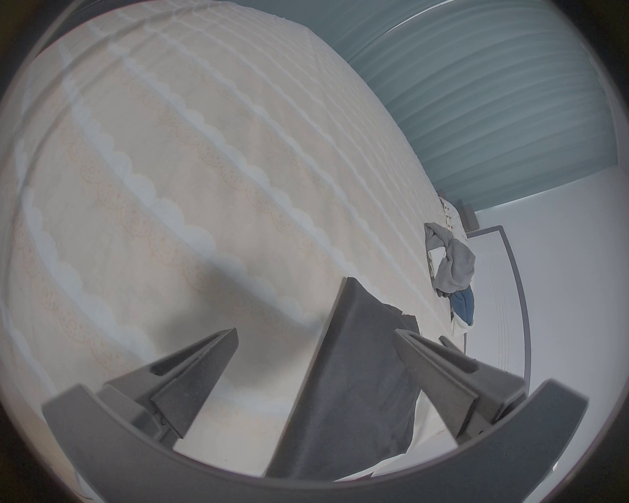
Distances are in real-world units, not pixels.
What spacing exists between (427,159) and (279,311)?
1642 mm

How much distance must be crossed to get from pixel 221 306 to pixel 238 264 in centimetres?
3.2

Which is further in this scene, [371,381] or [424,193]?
[424,193]

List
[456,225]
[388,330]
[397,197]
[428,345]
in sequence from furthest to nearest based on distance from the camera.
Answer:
[456,225] > [397,197] > [388,330] > [428,345]

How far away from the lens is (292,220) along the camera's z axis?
0.512ft

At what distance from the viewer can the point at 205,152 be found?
113 millimetres

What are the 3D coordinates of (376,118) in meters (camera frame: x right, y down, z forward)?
(0.228, -0.485, 0.495)

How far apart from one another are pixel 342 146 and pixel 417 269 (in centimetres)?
30.7

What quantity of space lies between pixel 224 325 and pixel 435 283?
50.7cm

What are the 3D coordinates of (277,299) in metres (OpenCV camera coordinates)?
(-0.028, 0.038, 0.130)

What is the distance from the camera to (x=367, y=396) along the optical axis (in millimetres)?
145

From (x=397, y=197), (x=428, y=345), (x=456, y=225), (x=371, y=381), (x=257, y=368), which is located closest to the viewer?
(x=428, y=345)

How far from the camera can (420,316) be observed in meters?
0.323

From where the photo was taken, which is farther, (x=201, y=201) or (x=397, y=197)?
(x=397, y=197)

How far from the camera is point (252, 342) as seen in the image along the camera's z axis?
0.358ft

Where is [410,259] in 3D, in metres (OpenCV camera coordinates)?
(0.209, 0.017, 0.335)

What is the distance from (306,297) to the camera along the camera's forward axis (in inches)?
5.83

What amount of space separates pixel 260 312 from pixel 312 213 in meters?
0.109

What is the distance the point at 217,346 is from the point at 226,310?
0.036m

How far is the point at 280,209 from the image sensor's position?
15.0cm

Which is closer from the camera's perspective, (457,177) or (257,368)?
(257,368)

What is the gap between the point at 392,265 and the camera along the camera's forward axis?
269mm

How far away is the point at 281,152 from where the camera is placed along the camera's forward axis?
0.166 metres
